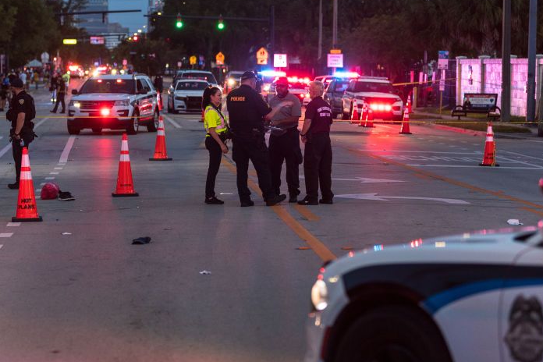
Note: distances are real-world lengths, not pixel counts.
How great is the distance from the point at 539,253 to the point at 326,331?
3.77 ft

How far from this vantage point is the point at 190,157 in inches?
1096

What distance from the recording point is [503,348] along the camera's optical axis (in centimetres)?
493

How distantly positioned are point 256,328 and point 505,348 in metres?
4.03

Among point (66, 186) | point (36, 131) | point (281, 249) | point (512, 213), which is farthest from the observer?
point (36, 131)

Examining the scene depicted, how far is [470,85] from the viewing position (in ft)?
189

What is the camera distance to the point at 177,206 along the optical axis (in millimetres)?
17346

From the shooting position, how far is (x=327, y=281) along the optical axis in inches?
223

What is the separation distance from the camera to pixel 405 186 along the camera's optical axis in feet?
66.2

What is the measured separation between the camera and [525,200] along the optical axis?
58.8 ft

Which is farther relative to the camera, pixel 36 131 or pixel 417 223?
pixel 36 131

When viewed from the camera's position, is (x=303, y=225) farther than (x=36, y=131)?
No

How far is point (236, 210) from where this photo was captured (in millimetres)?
16914

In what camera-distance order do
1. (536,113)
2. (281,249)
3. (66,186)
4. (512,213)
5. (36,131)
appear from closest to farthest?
(281,249) < (512,213) < (66,186) < (36,131) < (536,113)

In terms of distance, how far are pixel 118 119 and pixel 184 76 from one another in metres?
21.5

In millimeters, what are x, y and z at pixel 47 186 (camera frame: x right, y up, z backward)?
(-3346, -87, -18475)

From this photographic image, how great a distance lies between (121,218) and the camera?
1584cm

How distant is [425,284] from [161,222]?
34.2ft

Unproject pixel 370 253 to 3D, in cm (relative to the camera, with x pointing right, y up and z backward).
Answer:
(44, -32, -556)

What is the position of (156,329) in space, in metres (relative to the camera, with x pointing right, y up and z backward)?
(-0.82, -1.06, -8.80)

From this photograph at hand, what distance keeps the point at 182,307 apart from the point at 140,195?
938 cm

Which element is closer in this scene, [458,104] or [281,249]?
[281,249]

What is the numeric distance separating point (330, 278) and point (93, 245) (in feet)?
26.2
